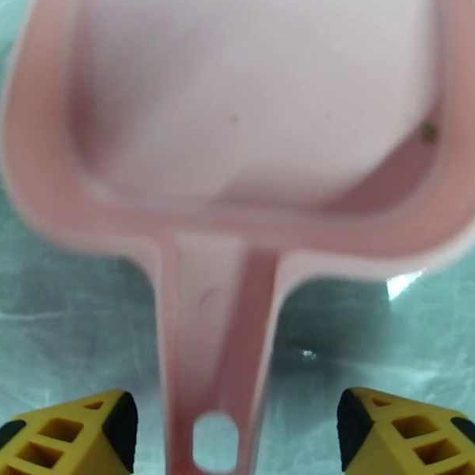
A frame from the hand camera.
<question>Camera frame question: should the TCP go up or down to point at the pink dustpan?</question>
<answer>up</answer>
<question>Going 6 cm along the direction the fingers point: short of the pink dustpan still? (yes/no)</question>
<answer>No.</answer>
